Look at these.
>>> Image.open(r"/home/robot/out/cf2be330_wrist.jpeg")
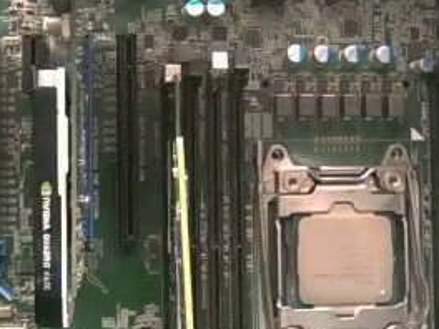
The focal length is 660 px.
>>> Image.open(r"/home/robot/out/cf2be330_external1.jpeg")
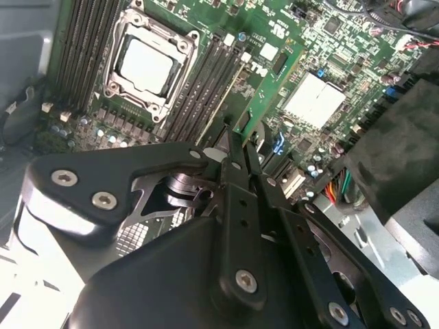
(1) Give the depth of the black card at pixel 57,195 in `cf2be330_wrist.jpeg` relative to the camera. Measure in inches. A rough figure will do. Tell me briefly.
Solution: About 9 in from the camera.
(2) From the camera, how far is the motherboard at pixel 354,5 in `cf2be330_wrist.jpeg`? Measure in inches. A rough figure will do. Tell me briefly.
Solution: Around 12 in.
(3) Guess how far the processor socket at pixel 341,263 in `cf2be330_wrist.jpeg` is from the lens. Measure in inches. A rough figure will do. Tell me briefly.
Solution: Approximately 12 in.
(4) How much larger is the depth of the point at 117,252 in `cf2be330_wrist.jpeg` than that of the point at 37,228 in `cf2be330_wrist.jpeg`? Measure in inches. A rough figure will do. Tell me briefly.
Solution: Something like 3 in.
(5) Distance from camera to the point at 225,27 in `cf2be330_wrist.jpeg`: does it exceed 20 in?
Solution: no
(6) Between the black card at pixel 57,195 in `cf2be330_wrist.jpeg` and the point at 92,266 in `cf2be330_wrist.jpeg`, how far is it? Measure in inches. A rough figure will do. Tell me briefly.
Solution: Looks like 3 in.
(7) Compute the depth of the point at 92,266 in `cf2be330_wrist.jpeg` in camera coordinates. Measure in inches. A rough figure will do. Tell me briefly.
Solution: It's roughly 11 in from the lens.
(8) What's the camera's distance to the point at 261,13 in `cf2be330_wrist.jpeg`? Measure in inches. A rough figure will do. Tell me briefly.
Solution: The point at 261,13 in `cf2be330_wrist.jpeg` sits about 12 in away.
